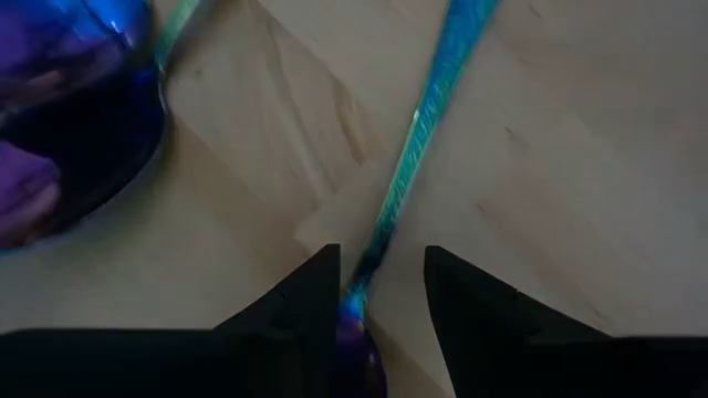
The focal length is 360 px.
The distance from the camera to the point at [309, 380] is 6.4 centimeters.
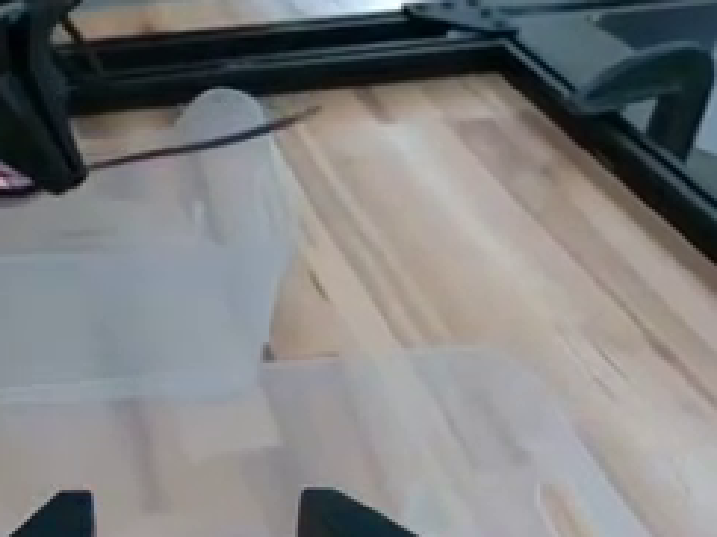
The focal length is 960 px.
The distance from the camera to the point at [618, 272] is 55.0 centimeters.
